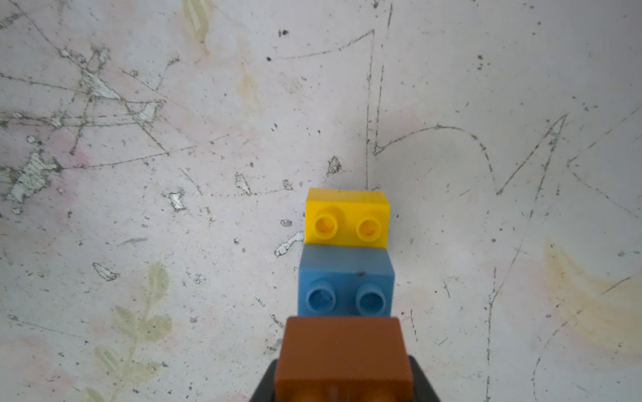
front-most of the brown brick @ [342, 350], the point at [9, 13] ... the brown brick @ [342, 350]
the point at [273, 340] z-depth ... 202 millimetres
the point at [251, 305] depth estimate ... 197 millimetres
the brown brick @ [342, 350] distance from the point at [419, 392] ... 21 millimetres
depth of the point at [527, 98] ... 158 millimetres
